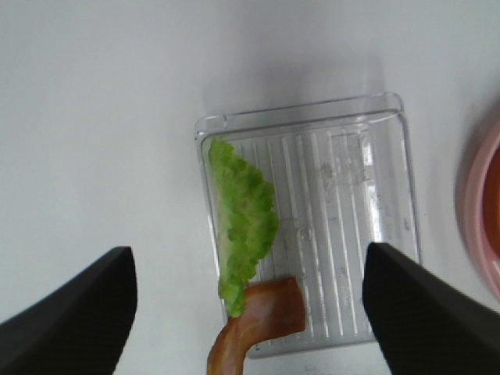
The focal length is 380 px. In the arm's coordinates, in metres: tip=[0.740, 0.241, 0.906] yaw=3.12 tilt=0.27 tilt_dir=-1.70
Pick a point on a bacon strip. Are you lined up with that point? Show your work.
Bacon strip: pixel (275, 310)
Going straight down, the gripper lands at: (240, 211)
Offset right in the picture: about 0.030 m
Offset up in the picture: about -0.090 m
Picture right, in the arm's axes = (cos(yaw), sin(yaw)) = (cos(3.12), sin(3.12)) = (-1.000, 0.022)
Picture up, in the arm's axes = (-sin(yaw), cos(yaw)) = (-0.022, -1.000)
Move = offset right * picture right + offset up * picture up = 0.030 * (-1.000, 0.022) + (-0.090) * (-0.022, -1.000) = (-0.028, 0.091) m
Goal = tip + move = (0.740, 0.241) + (-0.028, 0.091) = (0.712, 0.332) m
Length of the move = sqrt((-0.028)^2 + 0.091^2) = 0.095 m
Lined up (within 0.02 m)? 0.095 >= 0.02, so no
